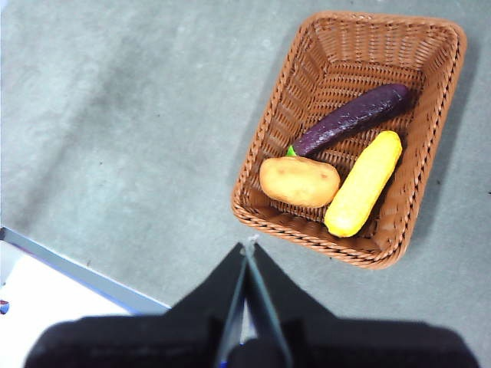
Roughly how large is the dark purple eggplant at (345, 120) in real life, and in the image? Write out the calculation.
Actual size ≈ 15.0 cm
Opposite edges: (288, 147), (408, 91)
Apparent size = sqrt((408 - 288)^2 + (147 - 91)^2) = 132 px
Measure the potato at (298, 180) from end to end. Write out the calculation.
Actual size ≈ 8.9 cm
Opposite edges: (259, 173), (337, 188)
Apparent size = sqrt((337 - 259)^2 + (188 - 173)^2) = 79 px
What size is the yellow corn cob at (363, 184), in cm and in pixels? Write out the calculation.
Actual size ≈ 13.3 cm
Opposite edges: (335, 234), (394, 132)
Apparent size = sqrt((394 - 335)^2 + (234 - 132)^2) = 118 px
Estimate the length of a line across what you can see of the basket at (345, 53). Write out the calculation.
Actual size ≈ 19.2 cm
Opposite edges: (270, 99), (434, 154)
Apparent size = sqrt((434 - 270)^2 + (154 - 99)^2) = 173 px
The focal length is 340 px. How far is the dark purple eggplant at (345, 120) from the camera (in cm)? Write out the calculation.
Distance = focal length * actual size / apparent size = 340 * 15.0 / 132 = 38.6 cm
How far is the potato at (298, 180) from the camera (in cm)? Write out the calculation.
Distance = focal length * actual size / apparent size = 340 * 8.9 / 79 = 38.3 cm
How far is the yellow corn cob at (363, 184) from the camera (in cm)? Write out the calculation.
Distance = focal length * actual size / apparent size = 340 * 13.3 / 118 = 38.3 cm
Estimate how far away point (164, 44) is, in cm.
59.2
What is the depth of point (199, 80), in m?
0.55
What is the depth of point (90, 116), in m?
0.59
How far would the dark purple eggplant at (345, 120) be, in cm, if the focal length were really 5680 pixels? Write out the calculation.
Distance = focal length * actual size / apparent size = 5680 * 15.0 / 132 = 645.5 cm
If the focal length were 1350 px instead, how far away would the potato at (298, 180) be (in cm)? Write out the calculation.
Distance = focal length * actual size / apparent size = 1350 * 8.9 / 79 = 152.1 cm
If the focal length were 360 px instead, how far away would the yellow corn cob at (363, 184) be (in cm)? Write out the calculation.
Distance = focal length * actual size / apparent size = 360 * 13.3 / 118 = 40.6 cm
